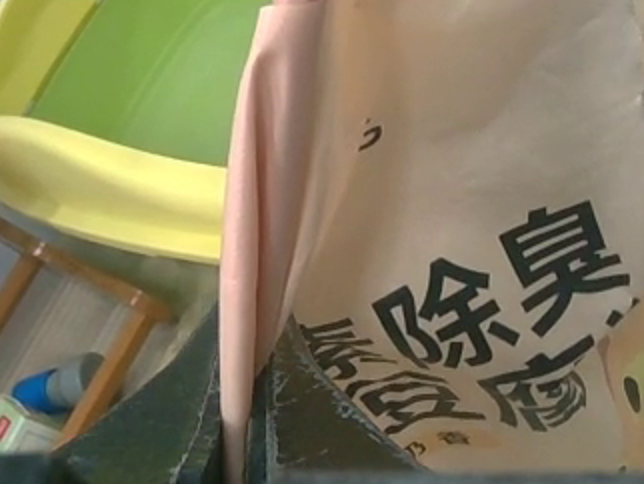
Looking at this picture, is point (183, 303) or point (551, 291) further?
point (183, 303)

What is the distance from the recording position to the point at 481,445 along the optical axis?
17.6cm

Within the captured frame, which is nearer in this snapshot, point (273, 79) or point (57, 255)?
point (273, 79)

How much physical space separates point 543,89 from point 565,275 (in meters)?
0.038

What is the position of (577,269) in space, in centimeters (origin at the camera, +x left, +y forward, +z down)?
(-4.9, 15.4, 0.5)

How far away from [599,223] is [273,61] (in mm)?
85

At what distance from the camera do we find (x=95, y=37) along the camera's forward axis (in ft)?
1.984

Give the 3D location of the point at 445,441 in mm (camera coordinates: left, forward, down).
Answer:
(-26, 171, 42)

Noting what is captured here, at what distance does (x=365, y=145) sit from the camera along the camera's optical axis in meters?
0.133

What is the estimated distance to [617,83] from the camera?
140 mm

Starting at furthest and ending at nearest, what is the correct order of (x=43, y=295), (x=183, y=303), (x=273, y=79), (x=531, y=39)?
(x=43, y=295), (x=183, y=303), (x=531, y=39), (x=273, y=79)

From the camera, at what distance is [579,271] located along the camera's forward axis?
154 millimetres

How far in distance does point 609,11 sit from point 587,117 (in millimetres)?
19

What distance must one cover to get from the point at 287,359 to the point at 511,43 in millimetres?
67

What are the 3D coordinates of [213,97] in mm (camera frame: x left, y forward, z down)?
(84, 589, -112)

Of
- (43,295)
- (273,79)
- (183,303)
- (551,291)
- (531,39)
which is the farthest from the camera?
(43,295)

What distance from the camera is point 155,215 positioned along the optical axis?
15.68 inches

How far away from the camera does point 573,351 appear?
6.36 inches

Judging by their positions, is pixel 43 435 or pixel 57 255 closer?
pixel 43 435

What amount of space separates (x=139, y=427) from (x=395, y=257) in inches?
2.69

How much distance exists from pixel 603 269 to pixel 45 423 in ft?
1.256

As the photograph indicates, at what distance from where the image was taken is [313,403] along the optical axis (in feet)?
0.316

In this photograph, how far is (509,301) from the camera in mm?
153
